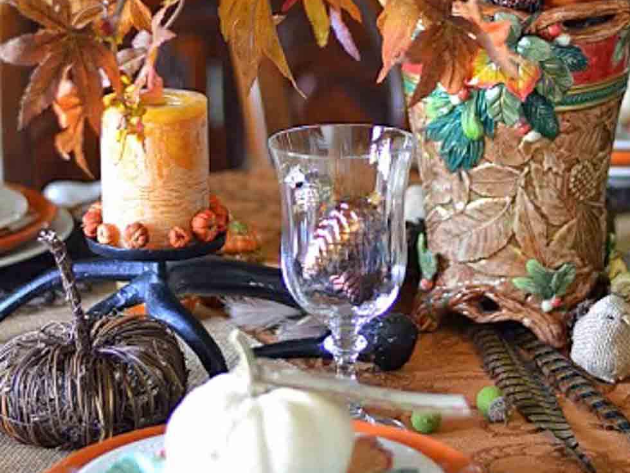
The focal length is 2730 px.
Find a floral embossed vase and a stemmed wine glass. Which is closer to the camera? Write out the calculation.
Floral embossed vase: pixel (525, 170), depth ~ 200.2 cm
Stemmed wine glass: pixel (342, 227), depth ~ 179.1 cm
Comparison: 179.1 < 200.2
Closer to the camera: stemmed wine glass
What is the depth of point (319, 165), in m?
1.814
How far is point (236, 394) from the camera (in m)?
1.556
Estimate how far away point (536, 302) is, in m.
2.011
